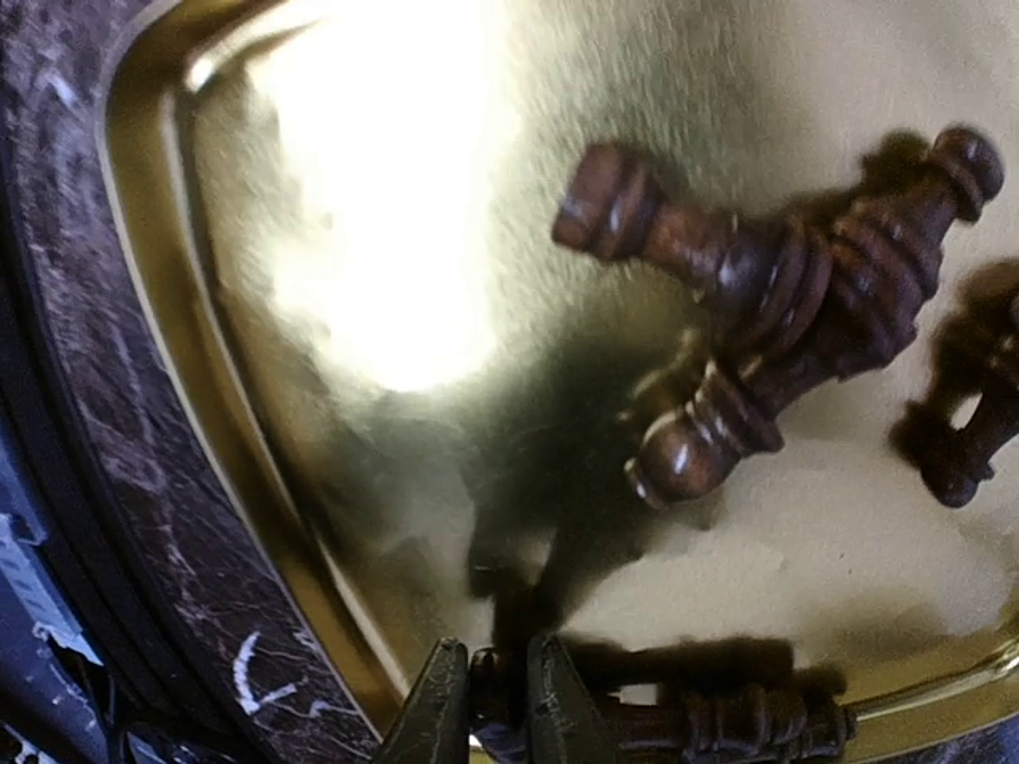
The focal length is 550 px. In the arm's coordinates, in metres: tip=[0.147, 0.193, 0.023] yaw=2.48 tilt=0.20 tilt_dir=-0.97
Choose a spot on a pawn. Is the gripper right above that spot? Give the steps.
Pawn: pixel (812, 303)
Where the gripper would land: (505, 626)
Error right in the image ≈ 0.037 m
Error up in the image ≈ 0.072 m
Image right, in the arm's axes = (cos(yaw), sin(yaw)) = (cos(2.48), sin(2.48)) = (-0.789, 0.614)
Image up, in the arm's axes = (-sin(yaw), cos(yaw)) = (-0.614, -0.789)
Move = error right · image right + error up · image up = 0.037 · (-0.789, 0.614) + 0.072 · (-0.614, -0.789) = (-0.073, -0.034) m
Target = tip + move = (0.147, 0.193) + (-0.073, -0.034) = (0.074, 0.159) m
Distance to move = √((-0.073)² + (-0.034)²) = 0.081 m
Lined up (within 0.02 m)? 0.081 ≥ 0.02, so no
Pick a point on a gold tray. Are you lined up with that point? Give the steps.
Gold tray: pixel (405, 374)
Where the gripper would land: (505, 626)
Error right in the image ≈ -0.015 m
Error up in the image ≈ 0.053 m
Image right, in the arm's axes = (cos(yaw), sin(yaw)) = (cos(2.48), sin(2.48)) = (-0.789, 0.614)
Image up, in the arm's axes = (-sin(yaw), cos(yaw)) = (-0.614, -0.789)
Move = error right · image right + error up · image up = -0.015 · (-0.789, 0.614) + 0.053 · (-0.614, -0.789) = (-0.021, -0.051) m
Target = tip + move = (0.147, 0.193) + (-0.021, -0.051) = (0.126, 0.142) m
Distance to move = √((-0.021)² + (-0.051)²) = 0.055 m
Lined up (within 0.02 m)? 0.055 ≥ 0.02, so no
